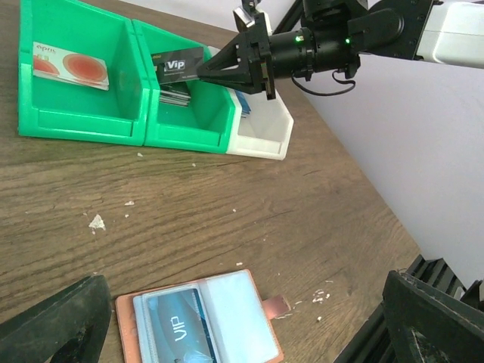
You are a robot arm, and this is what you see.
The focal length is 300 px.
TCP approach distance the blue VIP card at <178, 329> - 4.6 in
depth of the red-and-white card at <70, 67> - 15.1 in
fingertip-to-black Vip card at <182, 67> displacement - left: 3.5 in, up: 1.8 in and forward: 14.8 in
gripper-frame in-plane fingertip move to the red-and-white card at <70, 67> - left: 9.0 in and up: 1.9 in
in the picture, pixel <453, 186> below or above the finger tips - above
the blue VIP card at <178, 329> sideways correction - left: 2.5 in
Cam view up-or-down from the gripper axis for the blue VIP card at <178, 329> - down
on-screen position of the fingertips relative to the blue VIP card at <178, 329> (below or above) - above
